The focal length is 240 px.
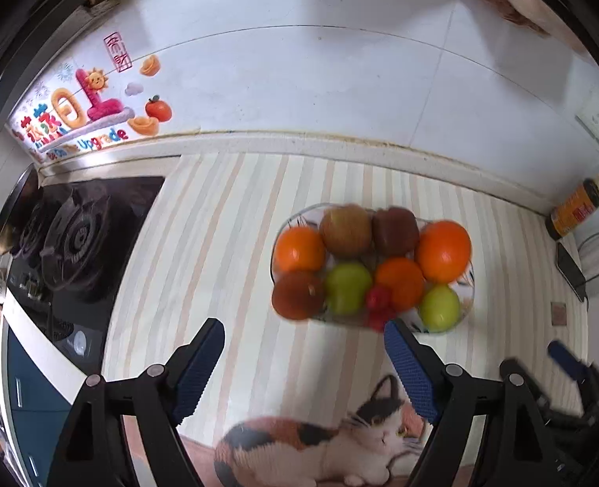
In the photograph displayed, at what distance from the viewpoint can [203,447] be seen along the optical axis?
217 millimetres

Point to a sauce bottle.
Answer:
(581,201)

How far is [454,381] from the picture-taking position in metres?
0.06

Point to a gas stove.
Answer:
[77,239]

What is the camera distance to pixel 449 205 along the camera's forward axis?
1.169 feet

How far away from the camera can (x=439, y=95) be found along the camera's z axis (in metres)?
0.25

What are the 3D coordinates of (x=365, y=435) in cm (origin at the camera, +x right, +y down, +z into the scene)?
(8.1, 23.7, 22.1)

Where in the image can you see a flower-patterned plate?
[469,298]

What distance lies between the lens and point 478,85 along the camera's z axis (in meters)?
0.21

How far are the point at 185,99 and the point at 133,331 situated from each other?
0.39 m

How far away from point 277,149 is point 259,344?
1.039ft

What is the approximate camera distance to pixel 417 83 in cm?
24.5

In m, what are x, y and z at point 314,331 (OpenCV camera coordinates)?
(0.019, 0.108, 0.285)

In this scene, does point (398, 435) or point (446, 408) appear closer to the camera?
point (446, 408)

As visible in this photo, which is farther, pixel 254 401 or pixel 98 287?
pixel 98 287

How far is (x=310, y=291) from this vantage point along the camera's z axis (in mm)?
225

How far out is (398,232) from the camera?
10.36 inches

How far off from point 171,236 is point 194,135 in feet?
0.66

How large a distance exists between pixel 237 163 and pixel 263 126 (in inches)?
3.23

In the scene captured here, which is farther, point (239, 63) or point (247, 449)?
point (239, 63)
